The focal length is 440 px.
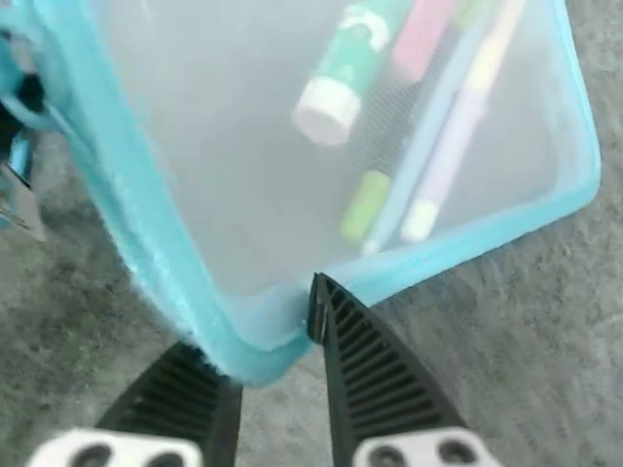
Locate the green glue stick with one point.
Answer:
[343, 71]

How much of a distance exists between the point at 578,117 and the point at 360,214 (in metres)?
0.12

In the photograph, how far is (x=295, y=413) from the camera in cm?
18.2

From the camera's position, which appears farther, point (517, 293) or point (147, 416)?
point (517, 293)

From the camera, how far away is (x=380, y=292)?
0.16m

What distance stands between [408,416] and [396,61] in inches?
5.81

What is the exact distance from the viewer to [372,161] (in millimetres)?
179

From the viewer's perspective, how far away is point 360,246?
0.17m

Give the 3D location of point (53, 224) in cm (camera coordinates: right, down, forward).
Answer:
(-10.9, -0.4, 18.0)

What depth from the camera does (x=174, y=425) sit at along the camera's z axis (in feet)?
0.27

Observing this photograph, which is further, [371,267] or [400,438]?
[371,267]

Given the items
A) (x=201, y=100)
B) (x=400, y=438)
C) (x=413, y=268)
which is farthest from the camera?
(x=413, y=268)

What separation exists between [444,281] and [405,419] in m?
0.12

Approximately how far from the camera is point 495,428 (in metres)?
0.19

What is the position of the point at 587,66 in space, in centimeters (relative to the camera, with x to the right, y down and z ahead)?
(13.0, -8.2, 21.4)

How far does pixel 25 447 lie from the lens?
6.78 inches

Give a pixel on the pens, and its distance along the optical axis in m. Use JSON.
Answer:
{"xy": [443, 136], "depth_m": 0.190}

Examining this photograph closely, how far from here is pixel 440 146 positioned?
18.9 cm

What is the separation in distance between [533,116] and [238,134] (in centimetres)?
14.6
